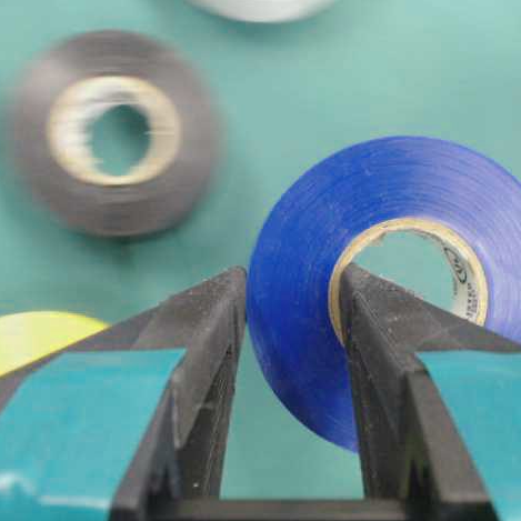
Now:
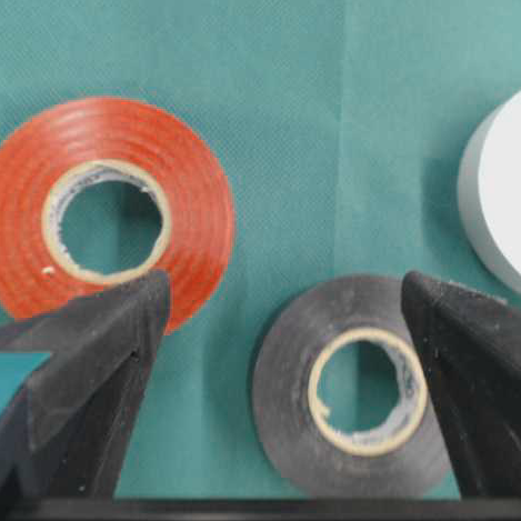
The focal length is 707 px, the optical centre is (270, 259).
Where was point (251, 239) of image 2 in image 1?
out of view
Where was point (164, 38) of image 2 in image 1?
out of view
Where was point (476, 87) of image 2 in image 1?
out of view
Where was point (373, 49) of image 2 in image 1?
out of view
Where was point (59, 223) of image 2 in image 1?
out of view
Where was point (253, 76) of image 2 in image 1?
out of view
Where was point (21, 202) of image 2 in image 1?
out of view
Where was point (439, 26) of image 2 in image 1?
out of view
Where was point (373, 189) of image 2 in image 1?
out of view
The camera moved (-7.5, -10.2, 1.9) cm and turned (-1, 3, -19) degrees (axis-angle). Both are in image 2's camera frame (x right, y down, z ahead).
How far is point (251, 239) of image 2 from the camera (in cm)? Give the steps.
In image 1: out of view, so can't triangulate
Depth by eye ≈ 23.0 cm
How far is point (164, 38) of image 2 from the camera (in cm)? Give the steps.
In image 1: out of view, so can't triangulate
Depth by eye ≈ 23.2 cm
